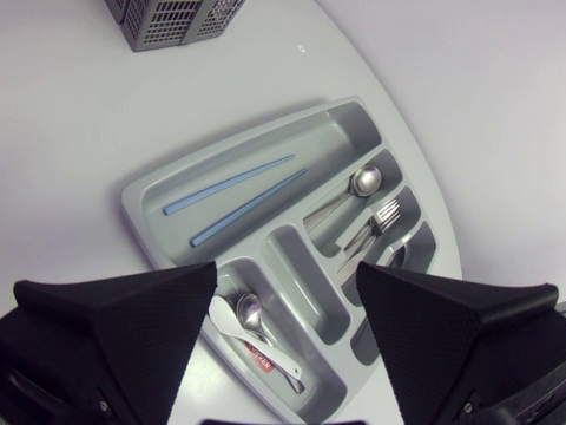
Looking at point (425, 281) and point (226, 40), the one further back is point (226, 40).
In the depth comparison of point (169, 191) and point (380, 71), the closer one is point (169, 191).
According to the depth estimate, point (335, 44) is 54.1 cm from the camera.
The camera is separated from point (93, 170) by 19.0 cm.
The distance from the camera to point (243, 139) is 23.8 cm.
